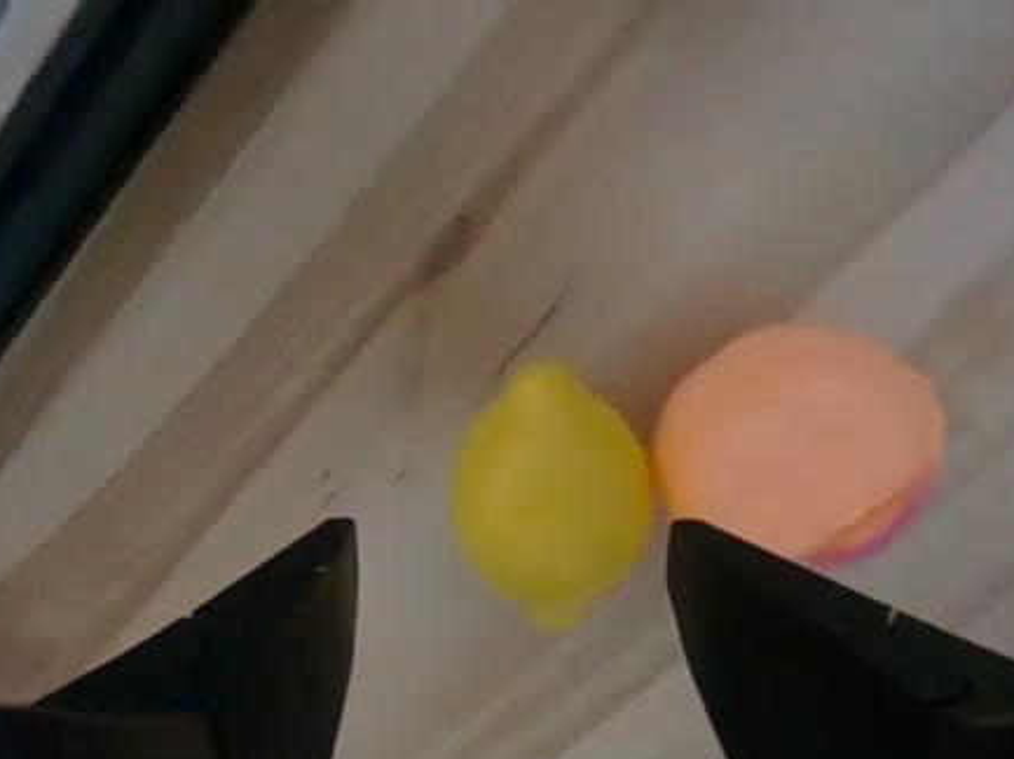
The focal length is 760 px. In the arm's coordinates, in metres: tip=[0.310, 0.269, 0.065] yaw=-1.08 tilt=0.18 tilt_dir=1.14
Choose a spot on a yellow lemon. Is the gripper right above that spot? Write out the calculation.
Yellow lemon: pixel (553, 467)
Where the gripper would land: (522, 486)
Offset right in the image ≈ 0.005 m
Offset up in the image ≈ 0.004 m
Image right, in the arm's axes = (cos(yaw), sin(yaw)) = (cos(-1.08), sin(-1.08)) = (0.471, -0.882)
Image up, in the arm's axes = (-sin(yaw), cos(yaw)) = (0.882, 0.471)
Move = offset right * image right + offset up * image up = 0.005 * (0.471, -0.882) + 0.004 * (0.882, 0.471) = (0.006, -0.003) m
Target = tip + move = (0.310, 0.269) + (0.006, -0.003) = (0.316, 0.266) m
Length of the move = sqrt(0.006^2 + (-0.003)^2) = 0.007 m
Lined up (within 0.02 m)? 0.007 < 0.02, so yes
